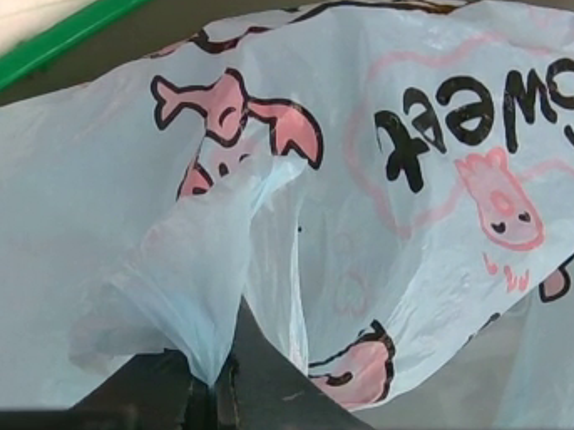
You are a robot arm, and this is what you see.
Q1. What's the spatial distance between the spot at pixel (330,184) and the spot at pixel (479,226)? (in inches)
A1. Approximately 1.9 inches.

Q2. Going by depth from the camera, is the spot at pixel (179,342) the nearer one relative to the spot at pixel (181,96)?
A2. Yes

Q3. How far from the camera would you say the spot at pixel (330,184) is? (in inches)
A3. 8.1 inches, roughly.

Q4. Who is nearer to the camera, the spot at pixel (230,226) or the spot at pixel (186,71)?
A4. The nearer one is the spot at pixel (230,226).

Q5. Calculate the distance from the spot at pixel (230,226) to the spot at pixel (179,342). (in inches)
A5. Looks like 0.9 inches.

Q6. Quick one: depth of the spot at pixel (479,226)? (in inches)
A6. I'd say 8.3 inches.

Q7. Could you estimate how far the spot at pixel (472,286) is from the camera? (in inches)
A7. Maybe 8.1 inches.

